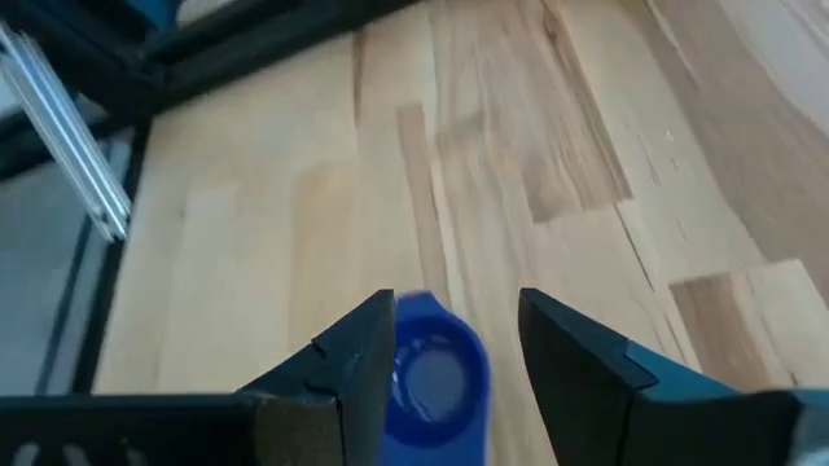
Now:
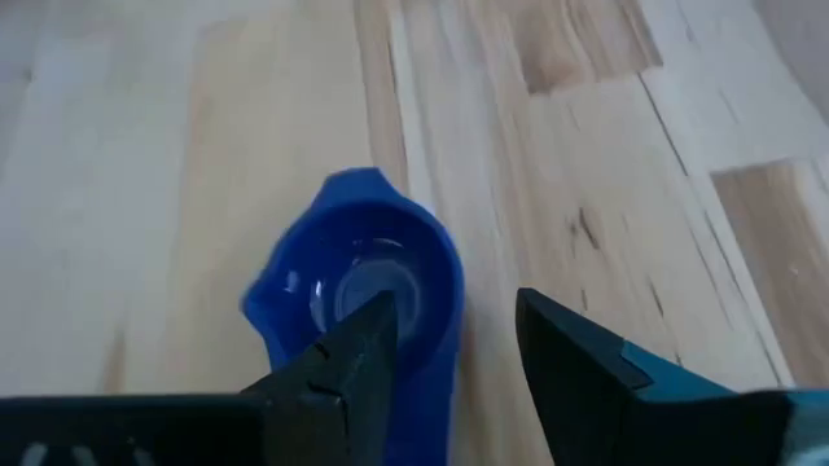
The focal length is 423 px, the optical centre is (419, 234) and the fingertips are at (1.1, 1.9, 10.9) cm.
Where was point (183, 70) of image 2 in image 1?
[286, 208]
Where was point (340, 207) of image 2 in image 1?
[403, 323]
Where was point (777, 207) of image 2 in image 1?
[719, 311]
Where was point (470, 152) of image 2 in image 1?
[492, 268]
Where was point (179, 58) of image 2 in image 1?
[283, 199]
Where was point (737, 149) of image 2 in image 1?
[689, 263]
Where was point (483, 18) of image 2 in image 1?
[499, 165]
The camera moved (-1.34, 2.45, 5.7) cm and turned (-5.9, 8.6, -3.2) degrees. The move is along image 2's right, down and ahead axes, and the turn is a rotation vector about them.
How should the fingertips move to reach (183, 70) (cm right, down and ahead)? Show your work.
In image 1: (286, 208)
Lens distortion: small
Corrected for the turn = (286, 208) rotated by (5.9, -8.6, 3.2) degrees = (213, 151)
Parallax in y = 151 - 70 = 81 px
Pixels from centre = 151 - 234 = -83 px
Depth = (focal length * move down - pixels from centre * move ahead) / parallax = (423 * 2.45 - (-83) * 5.7) / 81 = (1036.35 - (-473.1)) / 81 = 1509.45 / 81 = 18.6 cm
Right of the camera: about -10.5 cm
Down from the camera: about -7.3 cm
From the fingertips = (right, down, depth) - fingertips = (-10.5, -7.3, 18.6) - (1.1, 1.9, 10.9) = (-11.6, -9.2, 7.7) cm
Between the fingers? no
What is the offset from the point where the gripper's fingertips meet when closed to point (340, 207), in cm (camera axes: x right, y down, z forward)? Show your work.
In image 1: (403, 323)
Lens distortion: small
Corrected for the turn = (403, 323) rotated by (5.9, -8.6, 3.2) degrees = (336, 277)
Parallax in y = 277 - 207 = 70 px
Pixels from centre = 277 - 234 = 43 px
Depth = (focal length * move down - pixels from centre * move ahead) / parallax = (423 * 2.45 - 43 * 5.7) / 70 = (1036.35 - 245.1) / 70 = 791.25 / 70 = 11.3 cm
Right of the camera = (x - centre x) * depth / focal length = (340 - 419) * 11.3 / 423 = -2.1 cm
Down from the camera = (y - centre y) * depth / focal length = (207 - 234) * 11.3 / 423 = -0.7 cm
From the fingertips = (right, down, depth) - fingertips = (-2.1, -0.7, 11.3) - (1.1, 1.9, 10.9) = (-3.2, -2.6, 0.4) cm
Between the fingers? no
